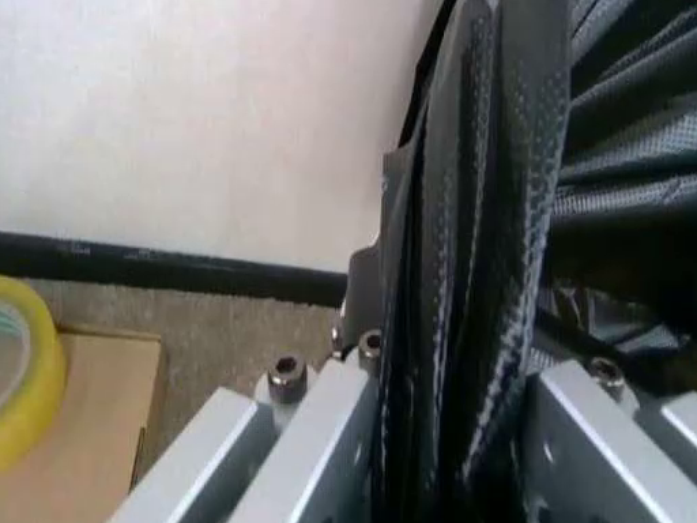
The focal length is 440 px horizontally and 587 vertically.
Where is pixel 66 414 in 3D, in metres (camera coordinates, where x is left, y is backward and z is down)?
(0.248, -0.405, 0.101)

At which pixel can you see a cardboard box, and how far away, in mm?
[90,455], 395 mm

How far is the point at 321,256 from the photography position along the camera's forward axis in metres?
0.53

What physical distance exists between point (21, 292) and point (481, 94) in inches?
17.20

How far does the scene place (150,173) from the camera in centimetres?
42.6

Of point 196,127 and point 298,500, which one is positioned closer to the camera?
point 298,500

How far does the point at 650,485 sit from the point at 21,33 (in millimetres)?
418

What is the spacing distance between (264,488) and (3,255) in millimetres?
540

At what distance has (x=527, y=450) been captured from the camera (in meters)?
0.09

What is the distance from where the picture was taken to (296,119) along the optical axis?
393 mm

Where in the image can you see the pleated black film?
(467, 249)

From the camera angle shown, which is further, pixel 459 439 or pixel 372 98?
pixel 372 98

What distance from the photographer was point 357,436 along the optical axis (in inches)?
3.21

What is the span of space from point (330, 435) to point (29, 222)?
0.50m

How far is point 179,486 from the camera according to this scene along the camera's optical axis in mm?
68

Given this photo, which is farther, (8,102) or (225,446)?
(8,102)

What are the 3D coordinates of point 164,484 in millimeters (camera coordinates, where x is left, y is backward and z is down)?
(27, -68, 25)

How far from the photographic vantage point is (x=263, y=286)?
1.825 ft

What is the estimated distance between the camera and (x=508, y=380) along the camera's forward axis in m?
0.08
